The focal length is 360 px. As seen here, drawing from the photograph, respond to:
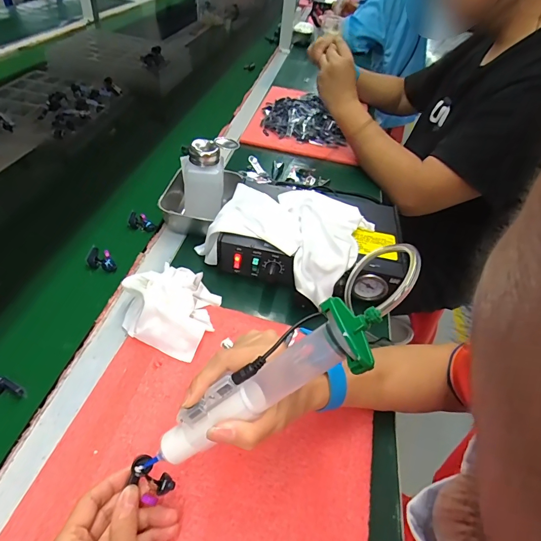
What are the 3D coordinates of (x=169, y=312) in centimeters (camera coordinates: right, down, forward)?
(-10.6, 4.4, 38.2)

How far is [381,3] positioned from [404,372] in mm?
1356

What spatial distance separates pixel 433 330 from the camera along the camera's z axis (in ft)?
3.60

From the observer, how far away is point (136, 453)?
1.034 ft

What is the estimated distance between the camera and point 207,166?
47.2cm

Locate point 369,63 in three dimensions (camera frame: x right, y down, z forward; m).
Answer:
(0.378, -0.792, 1.390)

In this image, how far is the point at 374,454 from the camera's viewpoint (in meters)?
0.35

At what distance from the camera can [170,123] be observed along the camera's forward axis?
3.217ft

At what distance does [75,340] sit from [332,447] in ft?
2.14

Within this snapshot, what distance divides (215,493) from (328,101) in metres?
0.70

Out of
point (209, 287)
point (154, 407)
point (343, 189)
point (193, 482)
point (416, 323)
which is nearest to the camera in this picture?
point (193, 482)

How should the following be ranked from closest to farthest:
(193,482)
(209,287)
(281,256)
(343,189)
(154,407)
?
(193,482) < (154,407) < (281,256) < (209,287) < (343,189)

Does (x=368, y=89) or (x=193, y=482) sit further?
(x=368, y=89)

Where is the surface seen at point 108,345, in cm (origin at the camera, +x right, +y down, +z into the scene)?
(-17.6, 8.2, 39.5)

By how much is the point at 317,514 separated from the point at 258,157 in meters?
0.58

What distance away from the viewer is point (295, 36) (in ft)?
4.30

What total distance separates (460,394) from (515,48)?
2.076 ft

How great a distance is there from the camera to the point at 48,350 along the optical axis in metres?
0.75

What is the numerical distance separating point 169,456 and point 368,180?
60.5 centimetres

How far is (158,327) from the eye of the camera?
0.38 m

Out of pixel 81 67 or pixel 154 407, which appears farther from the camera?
pixel 81 67

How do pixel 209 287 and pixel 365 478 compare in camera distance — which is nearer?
pixel 365 478

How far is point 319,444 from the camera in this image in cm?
33.8
